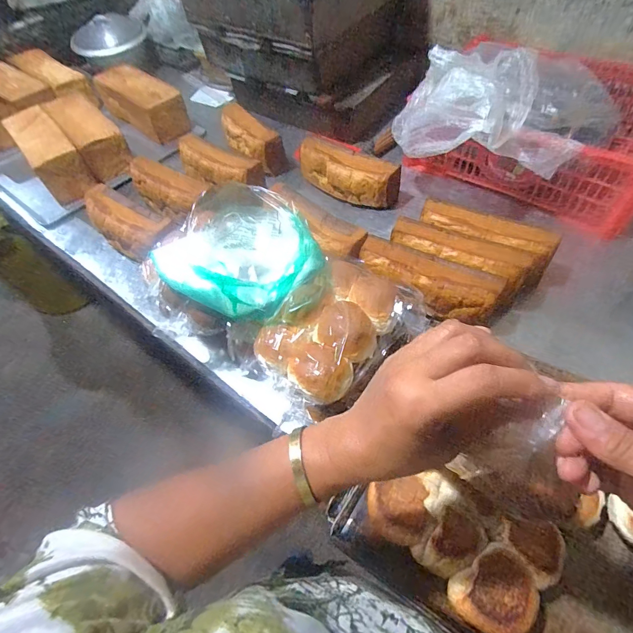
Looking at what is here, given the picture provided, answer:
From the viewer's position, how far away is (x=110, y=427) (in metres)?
1.556

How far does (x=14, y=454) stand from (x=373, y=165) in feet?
5.345

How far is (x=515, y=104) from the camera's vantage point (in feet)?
2.084

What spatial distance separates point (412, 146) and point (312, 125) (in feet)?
1.074

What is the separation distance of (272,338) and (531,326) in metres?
0.412

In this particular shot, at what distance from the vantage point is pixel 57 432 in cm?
148.6

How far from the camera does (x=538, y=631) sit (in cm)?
36.4

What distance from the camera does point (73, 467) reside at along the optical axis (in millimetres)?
1492

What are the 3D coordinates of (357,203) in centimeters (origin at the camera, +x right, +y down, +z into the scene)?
(8.3, -23.0, 76.1)

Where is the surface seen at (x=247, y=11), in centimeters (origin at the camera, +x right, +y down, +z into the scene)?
(-13.9, -61.8, 75.7)

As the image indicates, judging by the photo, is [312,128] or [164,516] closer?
[164,516]

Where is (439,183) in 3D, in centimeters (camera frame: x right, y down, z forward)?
(26.4, -28.5, 79.9)

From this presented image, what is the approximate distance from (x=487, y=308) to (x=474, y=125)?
0.915 feet

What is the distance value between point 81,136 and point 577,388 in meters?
0.986

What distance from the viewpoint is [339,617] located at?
0.294 m

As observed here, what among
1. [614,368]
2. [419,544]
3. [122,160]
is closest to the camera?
[419,544]

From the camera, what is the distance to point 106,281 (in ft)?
2.330

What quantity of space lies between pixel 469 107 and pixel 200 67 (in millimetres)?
897

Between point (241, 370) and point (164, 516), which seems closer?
point (164, 516)

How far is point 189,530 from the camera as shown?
27.8cm

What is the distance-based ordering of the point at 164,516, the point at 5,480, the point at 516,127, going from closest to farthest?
the point at 164,516 < the point at 516,127 < the point at 5,480

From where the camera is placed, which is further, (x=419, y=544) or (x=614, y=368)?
(x=614, y=368)

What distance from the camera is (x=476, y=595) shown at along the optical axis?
343 mm
